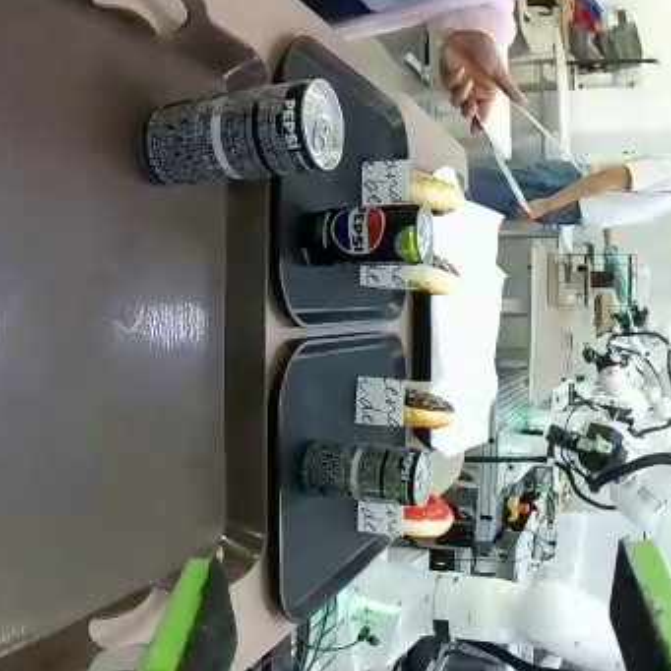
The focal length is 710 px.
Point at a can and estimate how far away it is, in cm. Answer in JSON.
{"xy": [266, 130], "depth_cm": 36.7}
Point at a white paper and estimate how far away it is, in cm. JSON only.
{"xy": [380, 396], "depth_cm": 75.9}
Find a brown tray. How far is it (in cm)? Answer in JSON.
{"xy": [105, 426], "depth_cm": 39.6}
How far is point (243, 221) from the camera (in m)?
0.514
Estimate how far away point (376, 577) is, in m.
1.213
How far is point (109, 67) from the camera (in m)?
0.382
